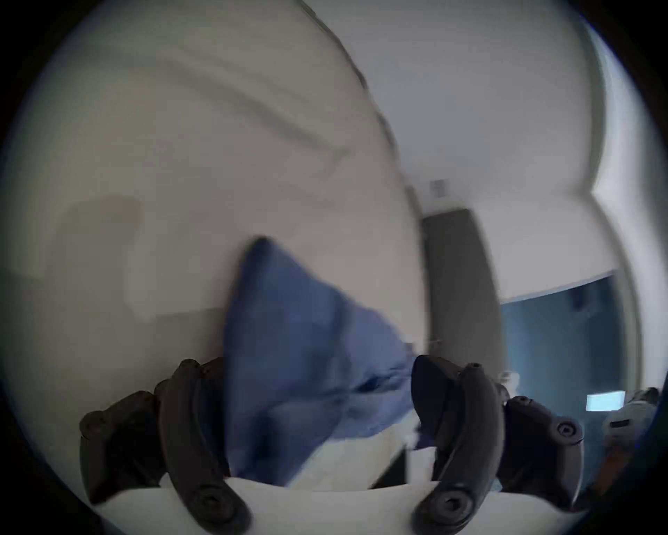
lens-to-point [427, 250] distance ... 53.4 in
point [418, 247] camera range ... 45.5 in
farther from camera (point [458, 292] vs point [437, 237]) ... Point [437, 237]
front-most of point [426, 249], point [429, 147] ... Point [429, 147]
